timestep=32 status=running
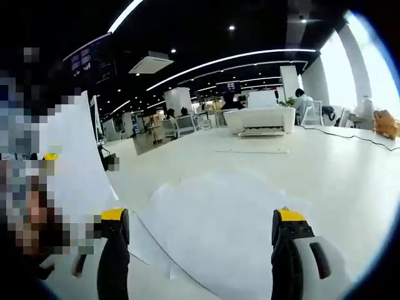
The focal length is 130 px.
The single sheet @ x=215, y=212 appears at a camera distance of 21.5 cm.
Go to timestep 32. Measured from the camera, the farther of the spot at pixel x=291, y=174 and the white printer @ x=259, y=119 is the white printer @ x=259, y=119.
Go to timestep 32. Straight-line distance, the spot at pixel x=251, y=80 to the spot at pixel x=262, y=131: 565.3 cm.
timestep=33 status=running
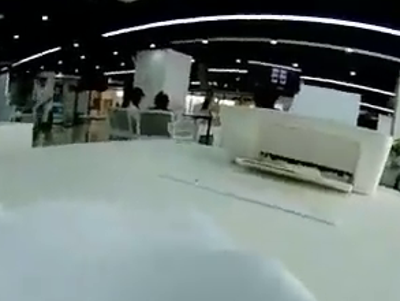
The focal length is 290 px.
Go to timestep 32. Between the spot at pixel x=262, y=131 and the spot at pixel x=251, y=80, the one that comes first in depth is the spot at pixel x=262, y=131.
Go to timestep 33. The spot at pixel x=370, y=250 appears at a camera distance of 25.9 cm.
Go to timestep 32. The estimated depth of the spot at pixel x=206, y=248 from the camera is 14.3 cm.
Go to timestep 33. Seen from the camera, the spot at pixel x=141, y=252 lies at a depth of 21.2 cm.
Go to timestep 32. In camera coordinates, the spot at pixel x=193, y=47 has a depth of 272.5 cm.
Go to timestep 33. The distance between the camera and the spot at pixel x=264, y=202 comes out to 39.9 cm.
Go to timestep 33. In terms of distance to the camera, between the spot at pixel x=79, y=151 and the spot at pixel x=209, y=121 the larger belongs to the spot at pixel x=209, y=121.
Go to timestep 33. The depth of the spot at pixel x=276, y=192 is 47.4 cm.
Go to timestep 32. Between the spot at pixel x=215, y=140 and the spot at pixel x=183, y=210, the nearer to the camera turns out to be the spot at pixel x=183, y=210.
